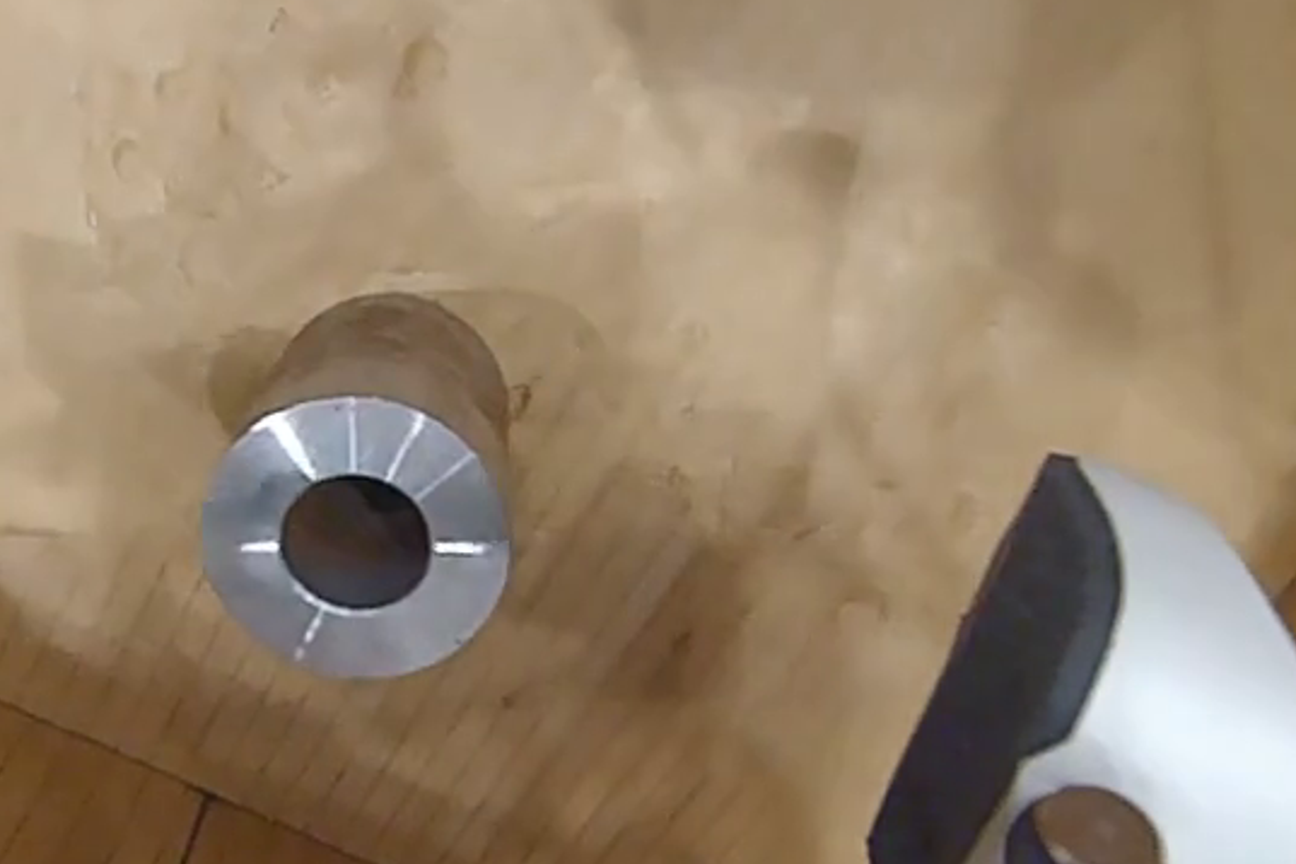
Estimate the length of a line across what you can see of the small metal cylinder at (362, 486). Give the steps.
Real size ≈ 3.5 cm
Edges: (213, 486), (508, 486)
Size in pixels = 508 − 213 = 295 px
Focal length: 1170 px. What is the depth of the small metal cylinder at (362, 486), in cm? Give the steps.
Depth = focal length × real size ÷ size in pixels = 1170 × 3.5 ÷ 295 = 13.9 cm
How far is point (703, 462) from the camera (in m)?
0.194
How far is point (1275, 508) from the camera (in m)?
0.194
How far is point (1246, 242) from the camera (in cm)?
17.8
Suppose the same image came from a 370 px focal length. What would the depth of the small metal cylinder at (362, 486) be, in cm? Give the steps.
Depth = focal length × real size ÷ size in pixels = 370 × 3.5 ÷ 295 = 4.4 cm
